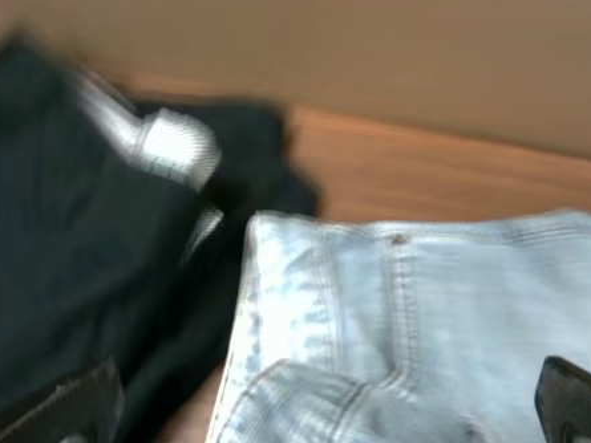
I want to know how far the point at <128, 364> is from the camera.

206 millimetres

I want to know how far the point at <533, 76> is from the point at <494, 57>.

30 millimetres

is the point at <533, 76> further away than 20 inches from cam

no

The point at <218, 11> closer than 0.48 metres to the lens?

yes

